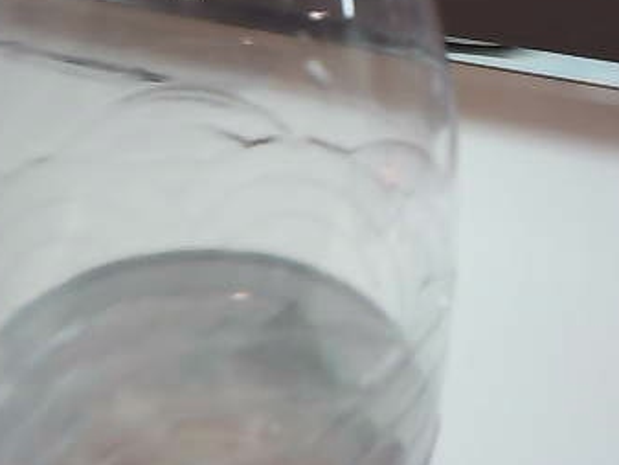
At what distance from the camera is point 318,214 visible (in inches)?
16.27

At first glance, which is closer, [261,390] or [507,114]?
[261,390]

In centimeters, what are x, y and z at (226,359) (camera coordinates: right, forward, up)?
(-3.1, 31.6, -4.8)

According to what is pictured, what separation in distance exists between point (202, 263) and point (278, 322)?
0.163ft

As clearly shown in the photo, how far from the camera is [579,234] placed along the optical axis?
1.360 feet

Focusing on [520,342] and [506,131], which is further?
[506,131]

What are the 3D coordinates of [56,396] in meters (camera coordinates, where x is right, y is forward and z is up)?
(-0.089, 0.290, -0.057)

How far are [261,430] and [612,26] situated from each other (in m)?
0.400

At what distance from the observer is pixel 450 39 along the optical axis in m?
0.620

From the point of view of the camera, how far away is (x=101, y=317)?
1.082 ft

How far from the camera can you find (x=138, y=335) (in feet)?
1.056

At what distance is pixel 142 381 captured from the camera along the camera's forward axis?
0.301 m

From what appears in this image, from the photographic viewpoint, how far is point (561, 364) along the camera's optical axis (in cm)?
32.8

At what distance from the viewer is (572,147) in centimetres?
50.0

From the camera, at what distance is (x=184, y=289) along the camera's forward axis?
349 mm

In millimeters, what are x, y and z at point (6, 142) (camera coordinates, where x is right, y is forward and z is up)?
(-170, 458, 51)

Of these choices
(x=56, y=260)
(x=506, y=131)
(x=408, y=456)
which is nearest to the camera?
(x=408, y=456)

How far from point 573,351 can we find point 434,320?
0.054 meters

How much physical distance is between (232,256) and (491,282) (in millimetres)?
114

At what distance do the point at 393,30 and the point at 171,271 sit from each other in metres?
0.327

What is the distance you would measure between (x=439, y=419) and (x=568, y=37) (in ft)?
1.183

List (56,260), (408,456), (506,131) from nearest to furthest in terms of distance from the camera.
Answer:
(408,456), (56,260), (506,131)

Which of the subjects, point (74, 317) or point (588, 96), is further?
point (588, 96)
